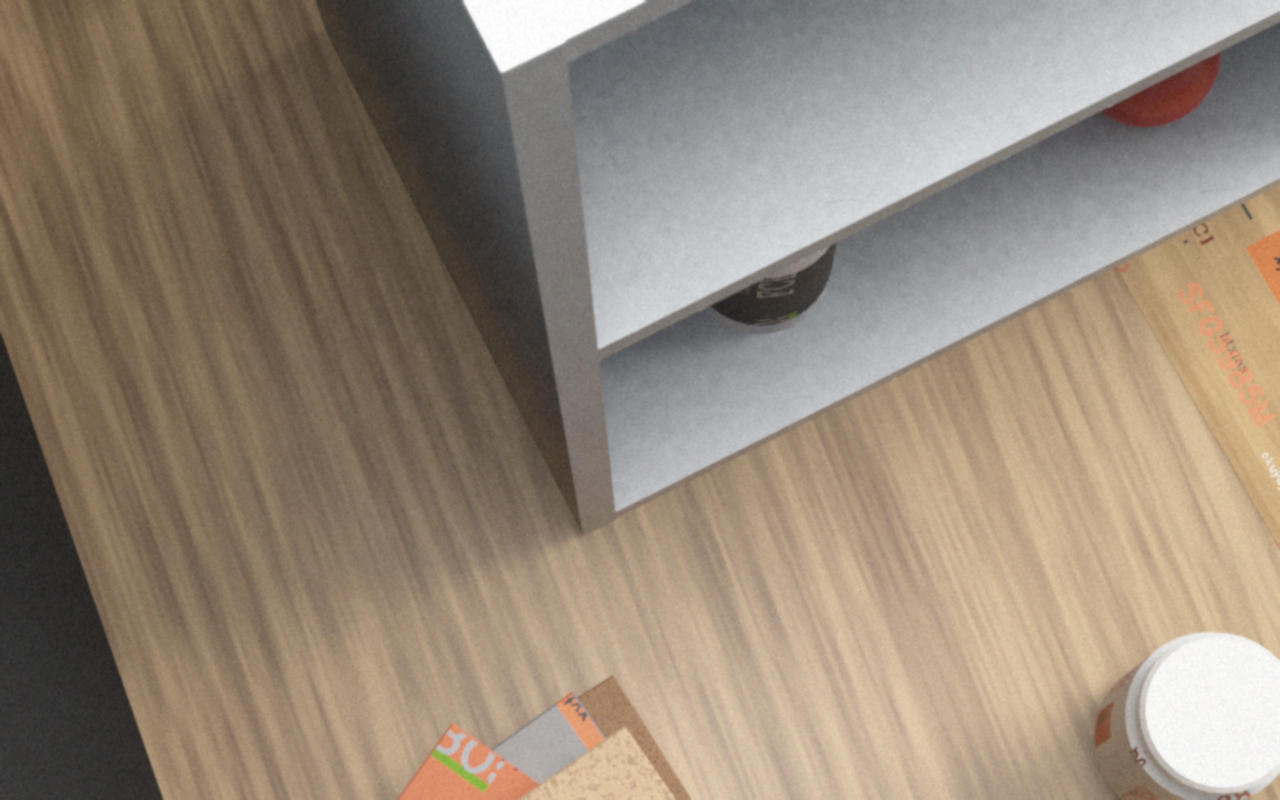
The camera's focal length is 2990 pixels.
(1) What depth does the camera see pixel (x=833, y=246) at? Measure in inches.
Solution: 45.3 inches.
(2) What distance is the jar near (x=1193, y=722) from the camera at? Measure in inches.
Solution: 43.1 inches.
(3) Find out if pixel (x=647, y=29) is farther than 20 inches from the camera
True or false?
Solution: True.
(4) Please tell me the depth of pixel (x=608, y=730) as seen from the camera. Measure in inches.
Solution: 46.0 inches.
